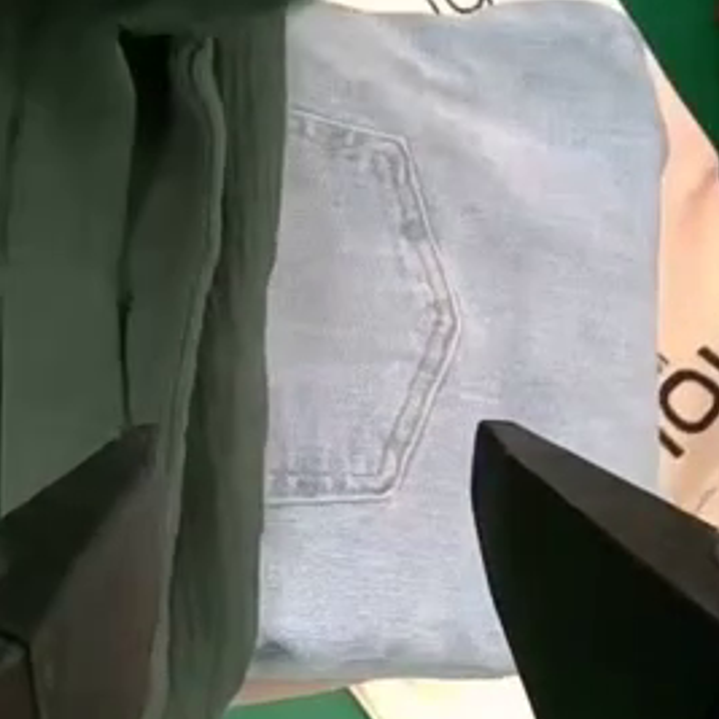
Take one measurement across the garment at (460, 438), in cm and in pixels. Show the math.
True span ~ 25.1 cm
Opposite edges: (450, 673), (479, 14)
Apparent span = sqrt((479 - 450)**2 + (673 - 14)**2) = 660 px
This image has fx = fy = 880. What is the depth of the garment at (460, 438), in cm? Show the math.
Distance from the camera = focal length * true span / apparent span = 880 * 25.1 / 660 = 33.5 cm
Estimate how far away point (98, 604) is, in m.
0.074
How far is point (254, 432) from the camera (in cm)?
25.8
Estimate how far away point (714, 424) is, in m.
0.402
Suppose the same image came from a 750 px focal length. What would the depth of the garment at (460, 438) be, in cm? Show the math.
Distance from the camera = focal length * true span / apparent span = 750 * 25.1 / 660 = 28.5 cm
